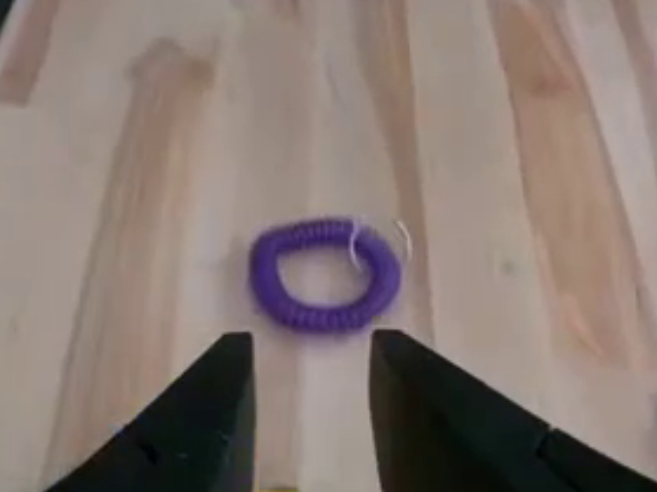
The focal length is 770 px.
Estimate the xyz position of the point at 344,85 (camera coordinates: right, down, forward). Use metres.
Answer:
(0.006, -0.072, 0.348)

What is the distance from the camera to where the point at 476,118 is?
352 millimetres

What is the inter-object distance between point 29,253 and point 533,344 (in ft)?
0.597

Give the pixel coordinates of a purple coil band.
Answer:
[328,274]

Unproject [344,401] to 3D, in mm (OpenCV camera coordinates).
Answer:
(5, 51, 253)

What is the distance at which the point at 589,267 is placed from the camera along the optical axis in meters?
0.309

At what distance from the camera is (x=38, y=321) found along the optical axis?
0.247m

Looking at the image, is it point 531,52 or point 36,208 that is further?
point 531,52

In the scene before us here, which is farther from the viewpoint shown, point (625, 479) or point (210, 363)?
point (210, 363)

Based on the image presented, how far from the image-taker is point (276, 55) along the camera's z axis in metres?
0.353

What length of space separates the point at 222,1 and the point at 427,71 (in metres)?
0.105

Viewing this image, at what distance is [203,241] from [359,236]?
0.188 feet

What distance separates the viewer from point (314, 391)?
0.253 m

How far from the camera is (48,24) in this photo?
0.337 metres

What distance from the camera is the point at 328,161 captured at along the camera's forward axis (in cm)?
31.8

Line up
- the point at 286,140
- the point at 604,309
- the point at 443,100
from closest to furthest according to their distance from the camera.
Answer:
the point at 604,309
the point at 286,140
the point at 443,100

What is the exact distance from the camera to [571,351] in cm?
28.3

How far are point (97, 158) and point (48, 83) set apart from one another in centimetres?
4.8
